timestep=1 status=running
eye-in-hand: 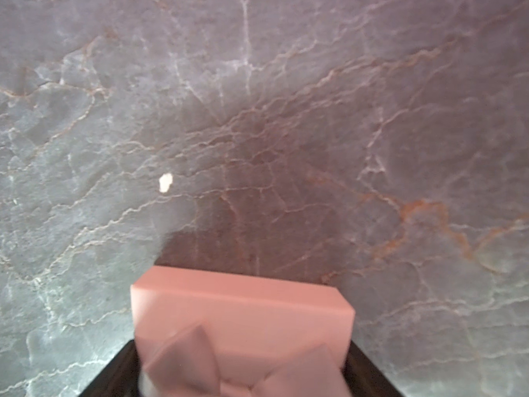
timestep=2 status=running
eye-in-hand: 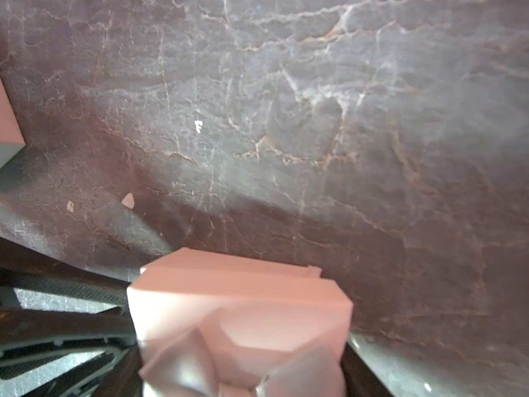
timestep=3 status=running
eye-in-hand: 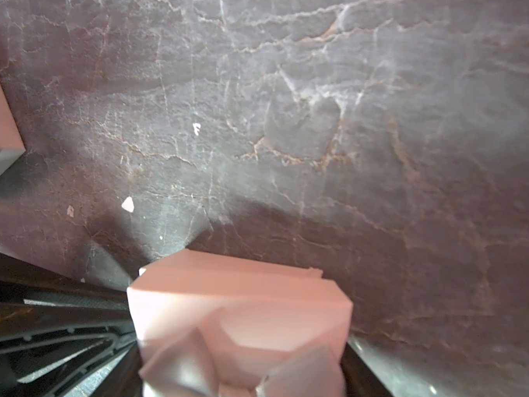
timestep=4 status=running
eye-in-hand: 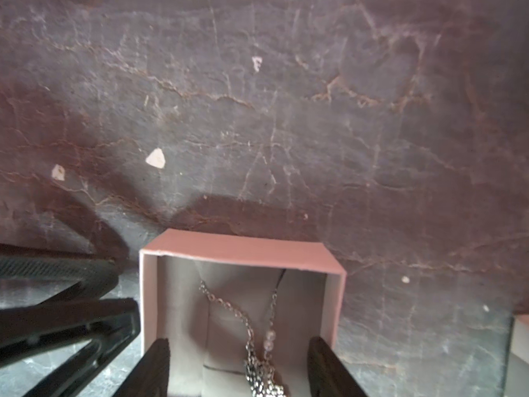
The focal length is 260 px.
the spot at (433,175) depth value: 12.5 centimeters.
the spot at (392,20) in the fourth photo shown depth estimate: 11.7 centimeters.
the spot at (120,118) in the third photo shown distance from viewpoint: 14.2 centimeters.
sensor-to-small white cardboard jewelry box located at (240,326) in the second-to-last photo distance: 8.2 centimeters.
